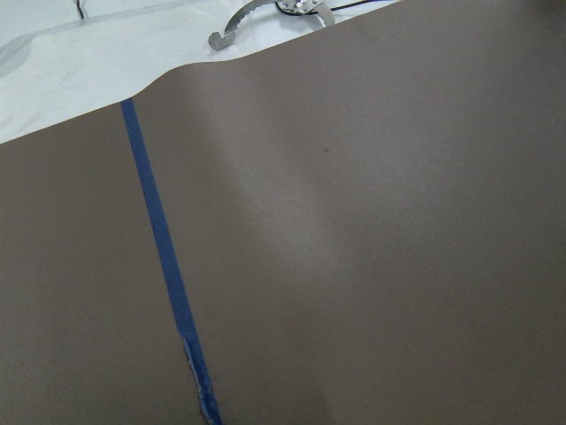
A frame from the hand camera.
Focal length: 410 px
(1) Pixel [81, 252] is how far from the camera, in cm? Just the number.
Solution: 26.4
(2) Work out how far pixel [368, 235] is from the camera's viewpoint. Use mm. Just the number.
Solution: 248
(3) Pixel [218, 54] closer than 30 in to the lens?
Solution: Yes
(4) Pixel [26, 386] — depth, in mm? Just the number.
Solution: 227
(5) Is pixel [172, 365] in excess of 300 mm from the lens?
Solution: No
